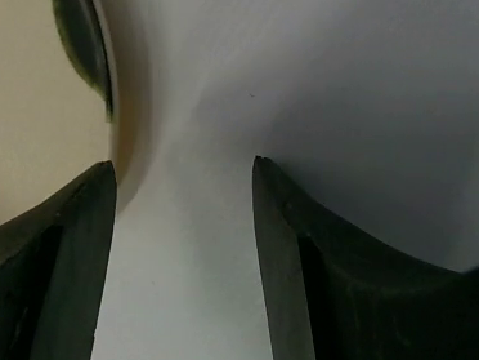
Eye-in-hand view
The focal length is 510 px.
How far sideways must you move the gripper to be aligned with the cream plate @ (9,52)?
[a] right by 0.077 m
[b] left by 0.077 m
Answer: b
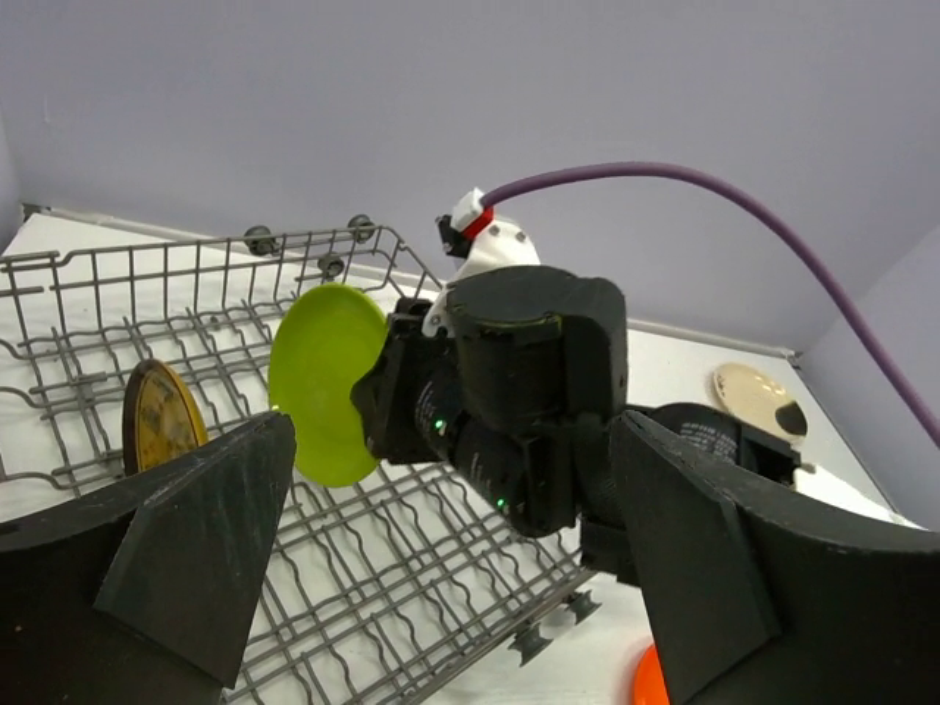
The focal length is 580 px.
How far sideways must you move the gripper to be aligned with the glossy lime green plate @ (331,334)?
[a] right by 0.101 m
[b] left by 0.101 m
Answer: b
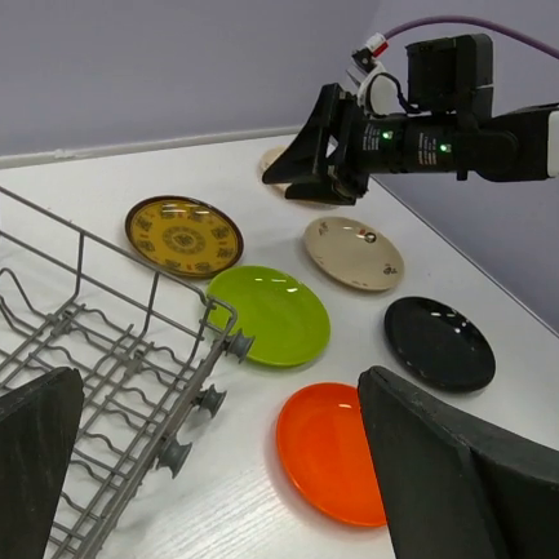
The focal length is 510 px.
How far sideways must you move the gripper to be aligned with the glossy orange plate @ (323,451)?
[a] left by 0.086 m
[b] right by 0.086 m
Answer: b
